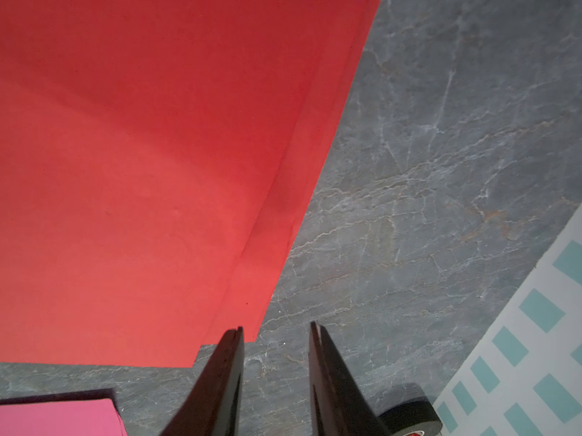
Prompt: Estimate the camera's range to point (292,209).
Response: 0.121 meters

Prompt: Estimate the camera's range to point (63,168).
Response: 0.085 meters

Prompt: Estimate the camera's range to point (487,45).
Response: 0.107 meters

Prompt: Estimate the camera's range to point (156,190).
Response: 0.099 meters

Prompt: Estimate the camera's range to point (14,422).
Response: 0.151 meters

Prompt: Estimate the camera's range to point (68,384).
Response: 0.149 meters

